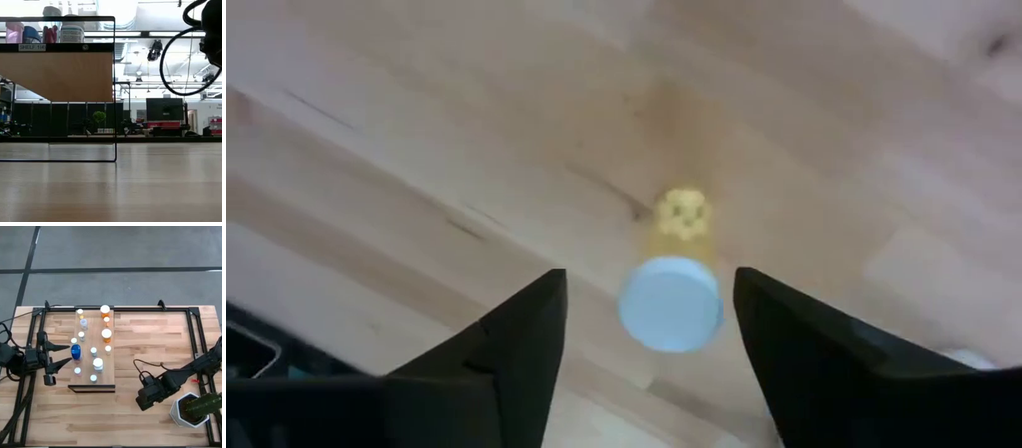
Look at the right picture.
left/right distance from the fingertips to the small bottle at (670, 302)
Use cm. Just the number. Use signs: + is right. 0.1
